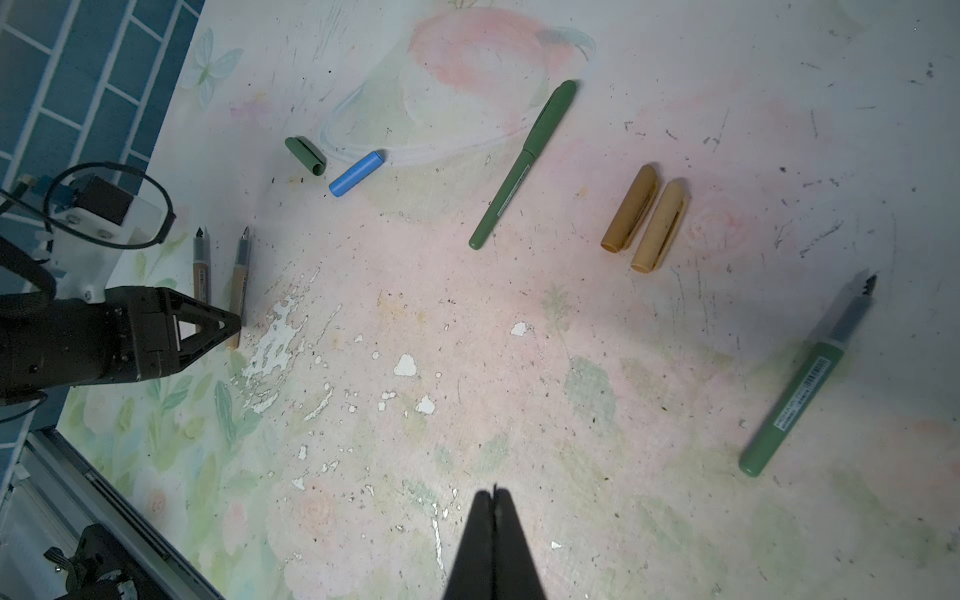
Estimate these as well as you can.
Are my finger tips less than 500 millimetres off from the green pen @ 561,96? yes
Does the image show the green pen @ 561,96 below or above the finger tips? above
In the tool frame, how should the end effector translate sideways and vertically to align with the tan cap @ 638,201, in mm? right 105 millimetres and up 48 millimetres
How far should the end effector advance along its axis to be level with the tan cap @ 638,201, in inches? 6.9 inches
